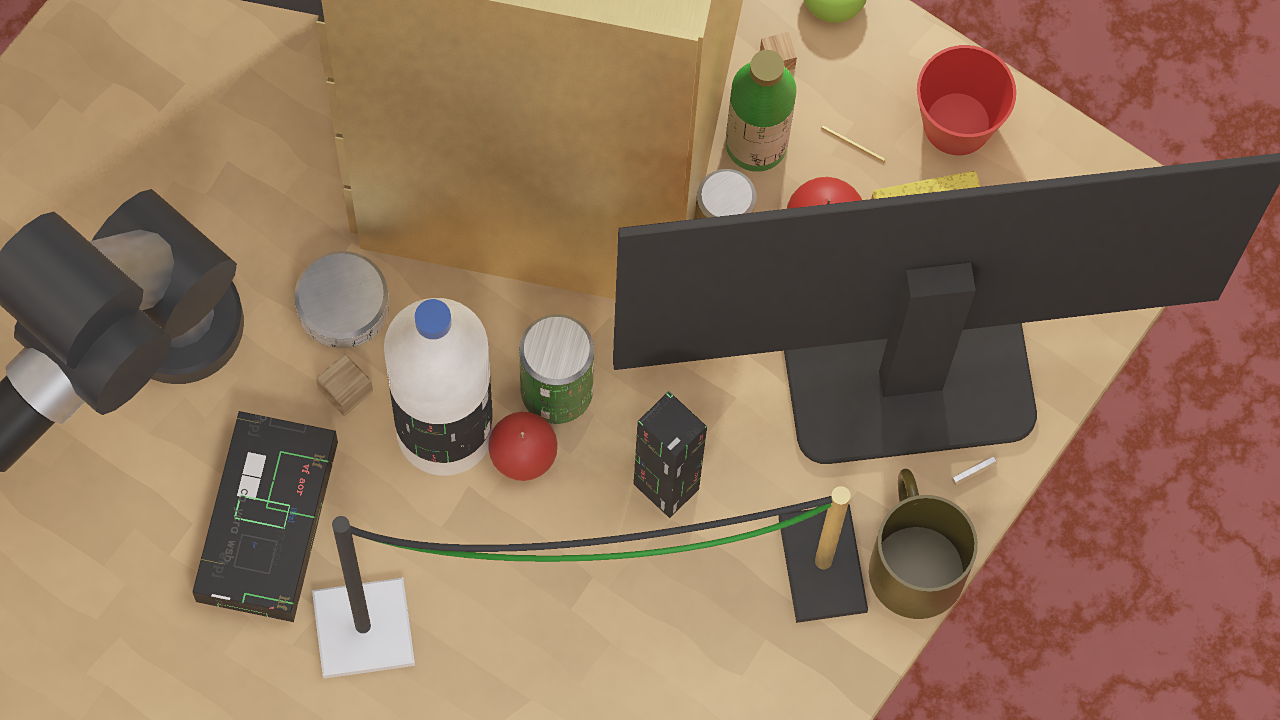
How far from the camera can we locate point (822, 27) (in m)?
3.325

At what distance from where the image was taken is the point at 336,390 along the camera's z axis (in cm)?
316.3

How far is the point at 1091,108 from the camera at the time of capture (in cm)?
430.2

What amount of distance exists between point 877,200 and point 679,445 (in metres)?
0.314

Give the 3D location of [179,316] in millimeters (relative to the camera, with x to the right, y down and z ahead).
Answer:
(-398, -38, 3041)

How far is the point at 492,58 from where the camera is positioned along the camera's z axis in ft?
9.057

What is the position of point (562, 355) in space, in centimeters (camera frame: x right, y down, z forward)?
(-6.8, -0.4, 308.6)

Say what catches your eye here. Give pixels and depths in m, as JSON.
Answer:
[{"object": "can", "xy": [556, 368], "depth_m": 3.083}]

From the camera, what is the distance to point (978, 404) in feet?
10.492

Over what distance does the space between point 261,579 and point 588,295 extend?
0.404 metres

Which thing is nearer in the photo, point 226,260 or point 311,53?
point 226,260

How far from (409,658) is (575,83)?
605mm

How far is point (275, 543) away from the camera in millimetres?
3116

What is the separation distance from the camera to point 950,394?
3201 mm

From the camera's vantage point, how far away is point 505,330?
322.2 cm

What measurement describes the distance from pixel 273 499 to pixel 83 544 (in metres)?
0.178

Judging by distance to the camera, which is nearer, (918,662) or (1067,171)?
(1067,171)
